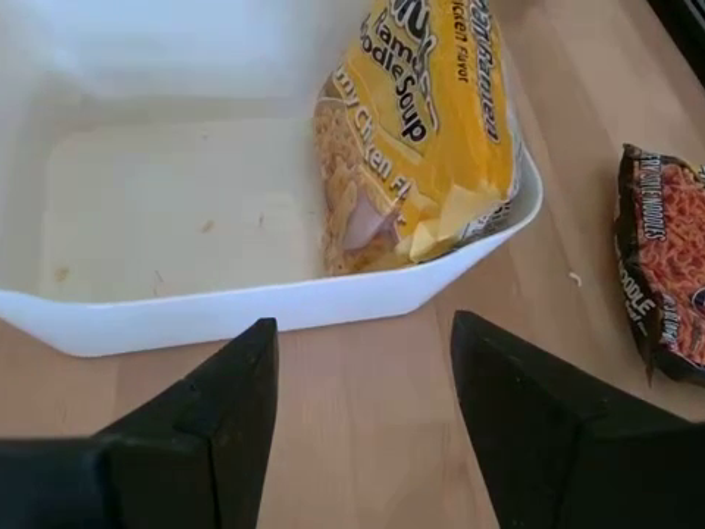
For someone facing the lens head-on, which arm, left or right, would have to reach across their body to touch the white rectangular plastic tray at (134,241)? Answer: left
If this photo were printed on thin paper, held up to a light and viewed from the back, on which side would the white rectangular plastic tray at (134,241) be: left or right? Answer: right
